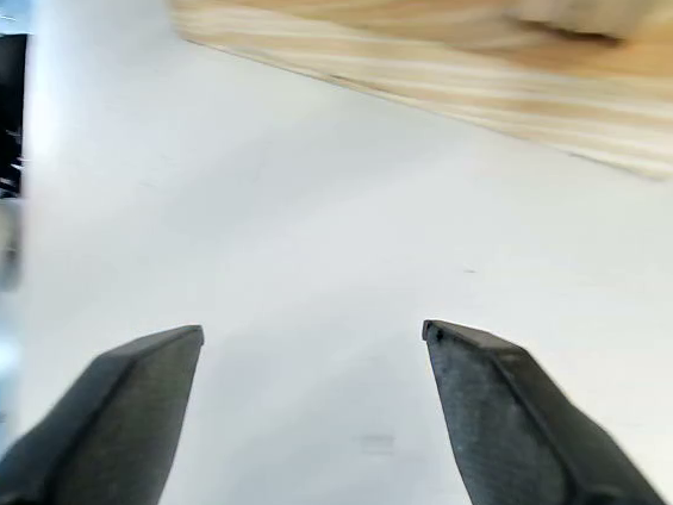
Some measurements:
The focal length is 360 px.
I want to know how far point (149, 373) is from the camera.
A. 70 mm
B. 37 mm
A. 70 mm
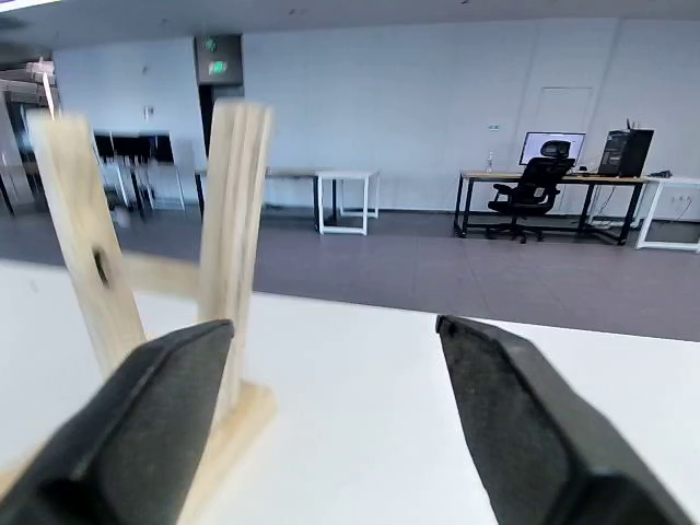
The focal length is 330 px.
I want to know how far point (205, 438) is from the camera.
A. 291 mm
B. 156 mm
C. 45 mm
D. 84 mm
D. 84 mm
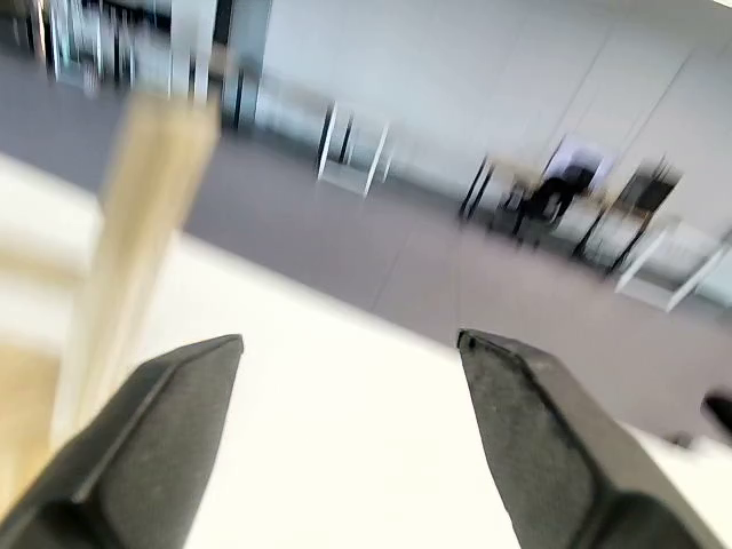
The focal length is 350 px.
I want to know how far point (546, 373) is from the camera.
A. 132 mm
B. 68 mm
B. 68 mm
